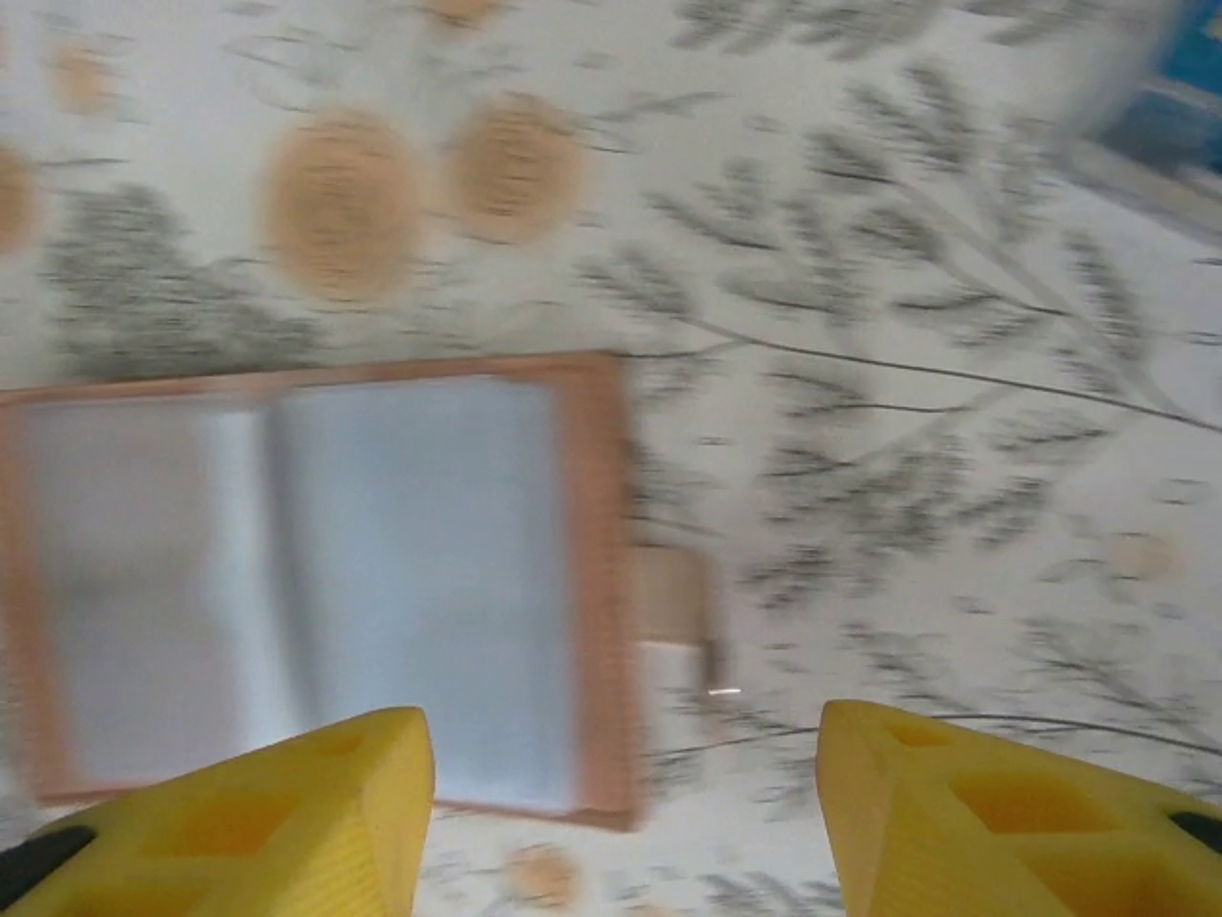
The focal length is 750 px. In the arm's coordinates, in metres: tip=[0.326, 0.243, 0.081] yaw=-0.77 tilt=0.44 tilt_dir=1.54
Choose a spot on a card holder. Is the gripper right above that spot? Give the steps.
Card holder: at (306, 574)
Spot straight below the gripper: (717, 594)
Error right in the image ~ -0.102 m
Error up in the image ~ -0.001 m
Image right, in the arm's axes = (cos(yaw), sin(yaw)) = (cos(-0.77), sin(-0.77)) = (0.718, -0.696)
Image up, in the arm's axes = (-sin(yaw), cos(yaw)) = (0.696, 0.718)
Move = error right * image right + error up * image up = -0.102 * (0.718, -0.696) + (-0.001) * (0.696, 0.718) = (-0.074, 0.070) m
New position = tip + move = (0.326, 0.243) + (-0.074, 0.070) = (0.252, 0.313) m
Length of the move = sqrt((-0.074)**2 + 0.070**2) = 0.102 m
Lined up (within 0.02 m)? 0.102 >= 0.02, so no
